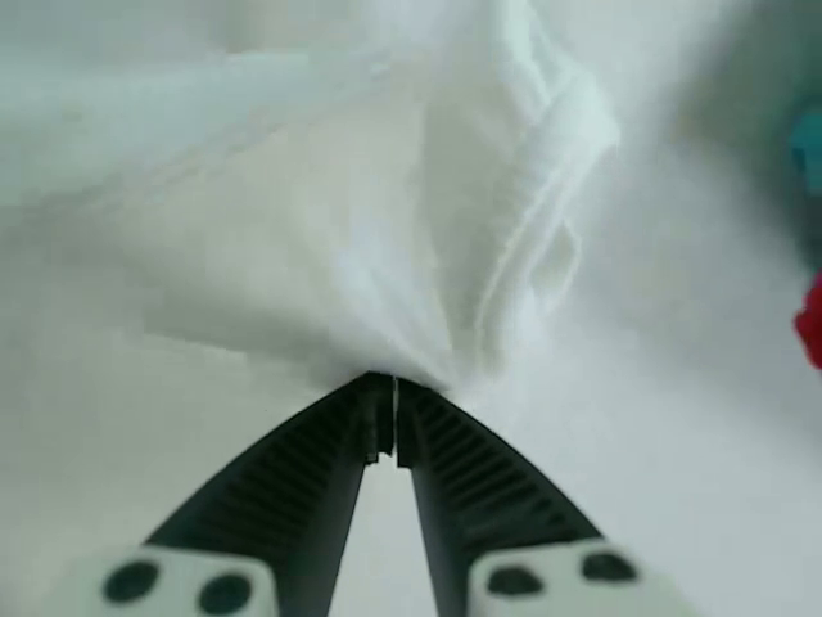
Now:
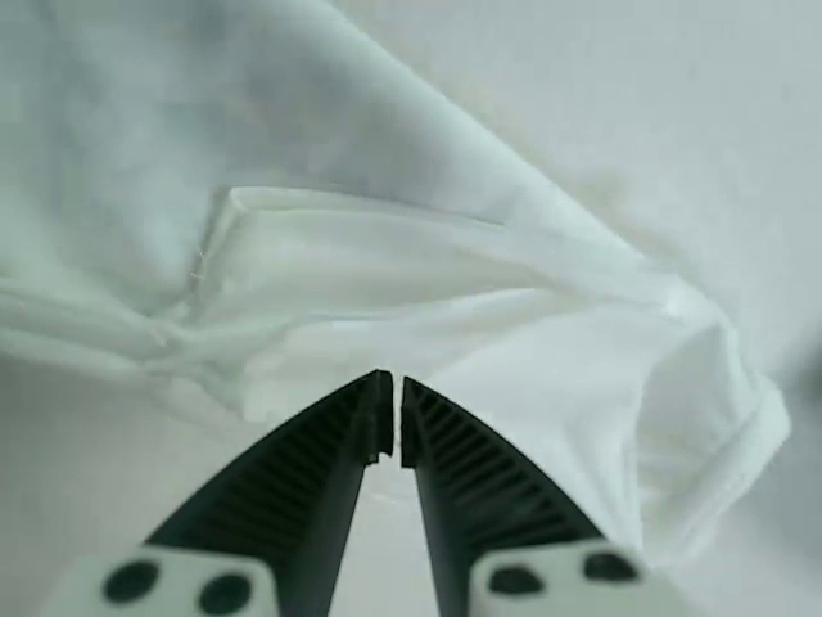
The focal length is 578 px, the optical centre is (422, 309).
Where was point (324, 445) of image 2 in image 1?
on the gripper
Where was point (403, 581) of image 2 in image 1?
[203, 449]
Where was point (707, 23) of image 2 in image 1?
out of view
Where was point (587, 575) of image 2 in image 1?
on the gripper
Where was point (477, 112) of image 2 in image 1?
out of view
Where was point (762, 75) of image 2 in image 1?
out of view
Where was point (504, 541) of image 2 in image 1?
on the gripper
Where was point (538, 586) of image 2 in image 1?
on the gripper
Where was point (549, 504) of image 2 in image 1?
on the gripper
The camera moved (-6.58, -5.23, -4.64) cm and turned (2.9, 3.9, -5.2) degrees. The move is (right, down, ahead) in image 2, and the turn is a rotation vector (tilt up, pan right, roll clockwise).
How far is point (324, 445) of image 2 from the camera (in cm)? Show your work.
Match in image 1: it moves with the camera, so can't triangulate
Depth ≈ 10.6 cm
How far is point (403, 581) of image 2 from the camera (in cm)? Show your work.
Match in image 1: (203, 449)
Lens distortion: small
Without the rotation = (203, 449) rotated by (-2.9, -3.9, 5.2) degrees = (140, 462)
Disparity in x = 140 - 403 = -263 px
Pixels from centre = 140 - 422 = -282 px
Depth = (focal length * move right - pixels from centre * move ahead) / disparity = (578 * (-6.58) - (-282) * (-4.64)) / (-263) = (-3803.24 - 1308.48) / (-263) = -5111.72 / (-263) = 19.4 cm
